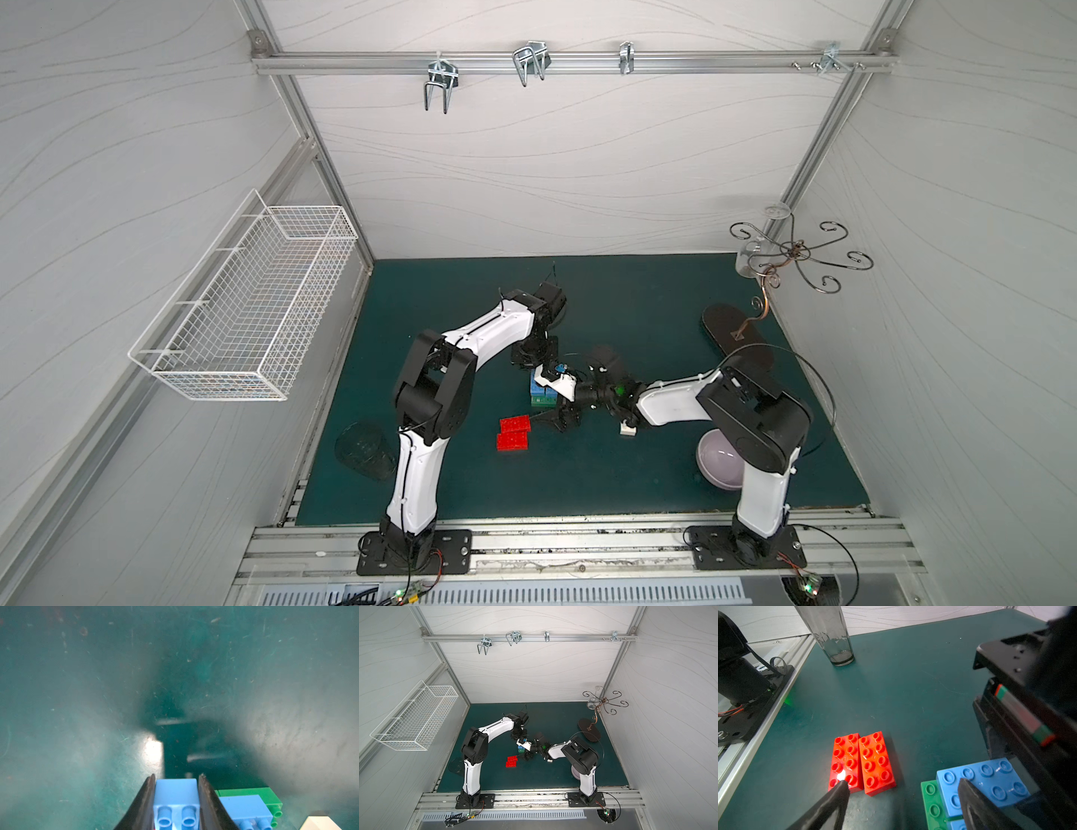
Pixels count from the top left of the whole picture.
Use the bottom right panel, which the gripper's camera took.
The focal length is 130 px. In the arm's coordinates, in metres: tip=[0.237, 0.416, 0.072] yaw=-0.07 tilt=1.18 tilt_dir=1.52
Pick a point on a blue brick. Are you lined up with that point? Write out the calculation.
Blue brick: pixel (990, 780)
Going straight down, the gripper lands at: (901, 803)
Offset right in the picture ≈ 0.077 m
Offset up in the picture ≈ 0.008 m
Picture right, in the arm's axes = (cos(yaw), sin(yaw)) = (cos(-0.07), sin(-0.07)) = (0.998, -0.070)
Picture up, in the arm's axes = (-sin(yaw), cos(yaw)) = (0.070, 0.998)
Move = offset right * picture right + offset up * picture up = 0.077 * (0.998, -0.070) + 0.008 * (0.070, 0.998) = (0.077, 0.003) m
Target = tip + move = (0.237, 0.416) + (0.077, 0.003) = (0.314, 0.419) m
Length of the move = sqrt(0.077^2 + 0.003^2) = 0.077 m
Lined up (within 0.02 m)? 0.077 >= 0.02, so no
